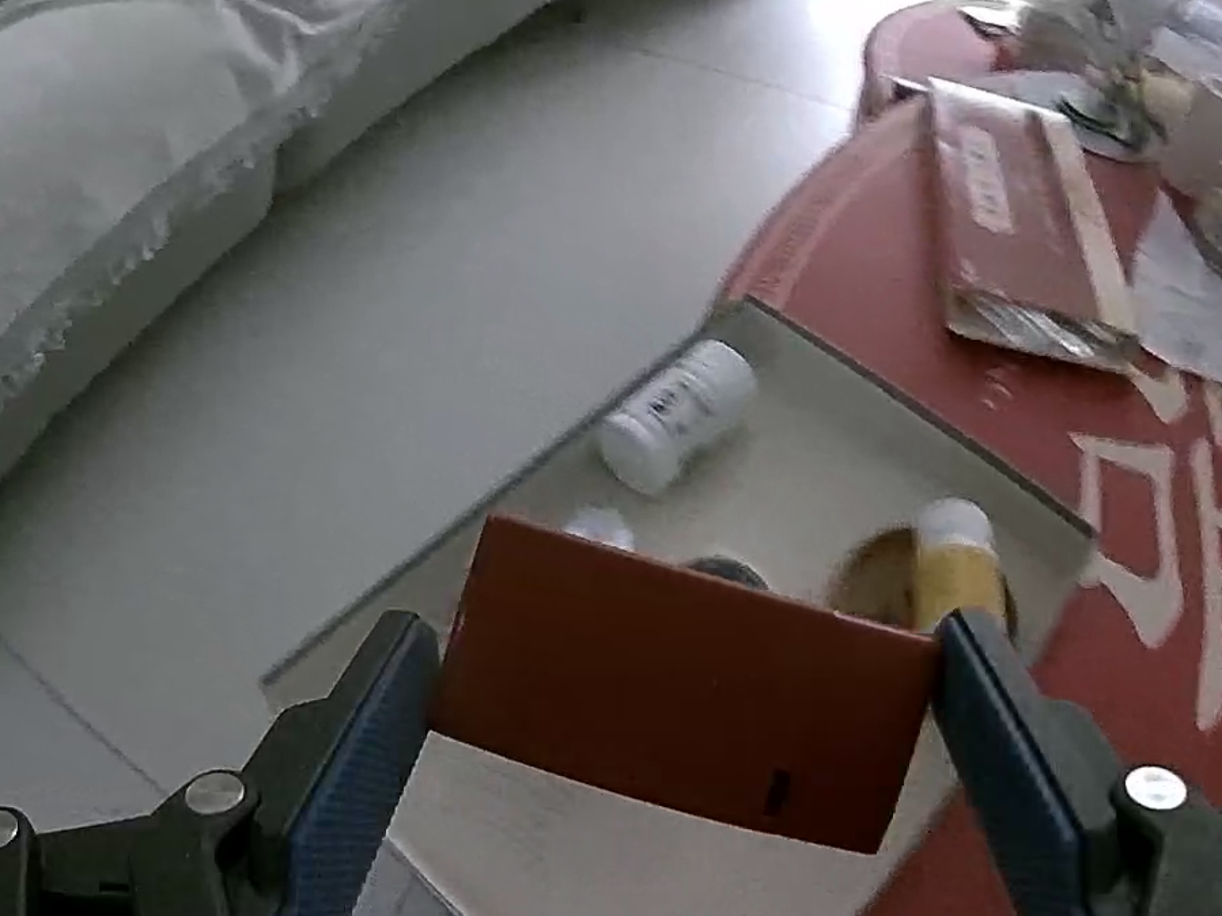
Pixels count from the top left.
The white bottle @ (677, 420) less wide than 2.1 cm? No.
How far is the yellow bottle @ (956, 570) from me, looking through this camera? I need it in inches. I'd say 11.6 in.
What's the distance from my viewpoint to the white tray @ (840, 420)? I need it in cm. Approximately 39.8 cm.
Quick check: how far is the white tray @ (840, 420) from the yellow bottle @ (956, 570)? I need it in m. My estimate is 0.119 m.
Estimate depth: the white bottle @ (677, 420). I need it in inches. It's 13.7 in away.
